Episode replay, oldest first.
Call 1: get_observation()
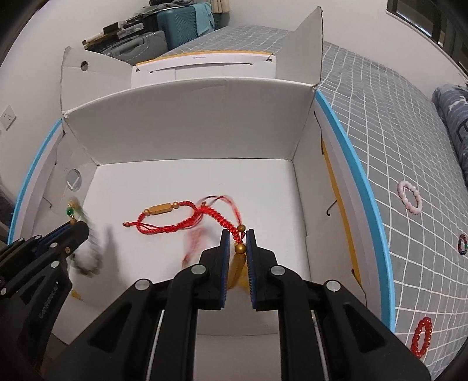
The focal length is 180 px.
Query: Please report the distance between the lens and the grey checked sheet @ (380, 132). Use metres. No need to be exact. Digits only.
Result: 0.33
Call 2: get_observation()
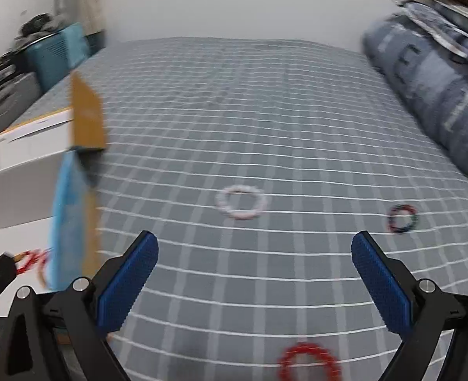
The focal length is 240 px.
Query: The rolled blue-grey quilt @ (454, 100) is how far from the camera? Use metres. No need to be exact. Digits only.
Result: 0.38
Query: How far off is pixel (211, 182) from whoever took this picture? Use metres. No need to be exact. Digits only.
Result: 0.41
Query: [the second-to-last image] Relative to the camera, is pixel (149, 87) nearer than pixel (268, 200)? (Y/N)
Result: Y
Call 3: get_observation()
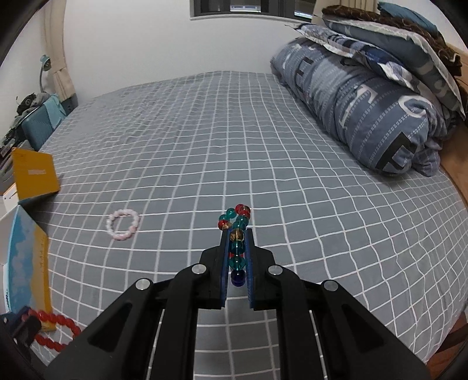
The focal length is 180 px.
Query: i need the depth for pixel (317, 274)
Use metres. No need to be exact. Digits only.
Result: 0.22
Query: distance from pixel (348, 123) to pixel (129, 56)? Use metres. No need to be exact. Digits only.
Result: 1.20
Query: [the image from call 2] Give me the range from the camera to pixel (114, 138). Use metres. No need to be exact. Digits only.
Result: 0.52
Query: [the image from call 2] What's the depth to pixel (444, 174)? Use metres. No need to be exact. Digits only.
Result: 0.40
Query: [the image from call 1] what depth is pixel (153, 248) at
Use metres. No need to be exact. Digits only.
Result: 0.18
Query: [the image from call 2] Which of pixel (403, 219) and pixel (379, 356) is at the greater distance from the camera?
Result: pixel (403, 219)
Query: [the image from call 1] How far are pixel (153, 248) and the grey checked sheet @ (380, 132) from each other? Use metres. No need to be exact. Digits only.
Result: 0.52
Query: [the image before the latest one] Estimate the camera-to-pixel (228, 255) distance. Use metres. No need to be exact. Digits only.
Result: 0.31
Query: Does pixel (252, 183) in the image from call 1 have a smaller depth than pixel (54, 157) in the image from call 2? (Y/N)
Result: Y
